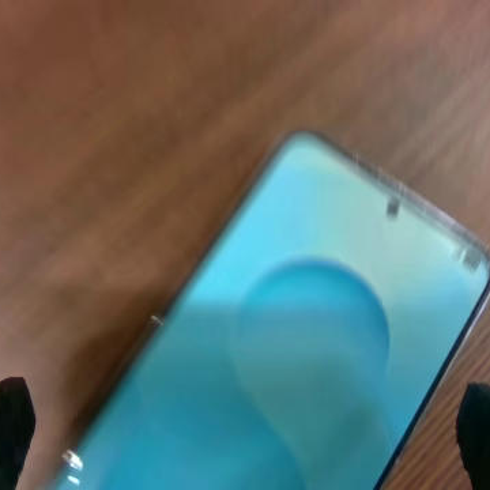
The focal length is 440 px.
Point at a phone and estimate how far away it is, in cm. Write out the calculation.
Location: (274, 392)
Edges: (176, 299), (400, 449)
Apparent size = sqrt((400 - 176)^2 + (449 - 299)^2) = 270 px
True size ≈ 7.4 cm
Distance = focal length * true size / apparent size = 440 * 7.4 / 270 = 12.1 cm
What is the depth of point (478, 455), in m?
0.088
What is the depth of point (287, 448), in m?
0.117
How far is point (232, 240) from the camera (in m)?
0.121
